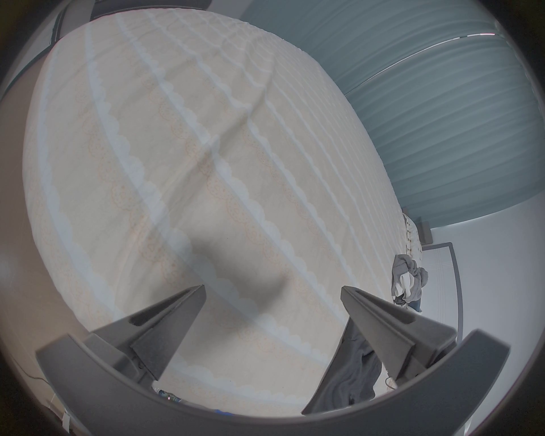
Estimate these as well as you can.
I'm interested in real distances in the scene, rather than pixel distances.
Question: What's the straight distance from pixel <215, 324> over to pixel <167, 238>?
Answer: 8.1 cm

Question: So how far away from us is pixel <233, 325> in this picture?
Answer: 11.2 cm

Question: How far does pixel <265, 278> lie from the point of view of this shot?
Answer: 14.3 cm

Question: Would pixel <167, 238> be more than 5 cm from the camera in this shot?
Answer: Yes

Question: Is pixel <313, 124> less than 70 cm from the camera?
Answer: Yes

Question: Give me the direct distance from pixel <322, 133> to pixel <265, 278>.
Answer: 33.8 cm

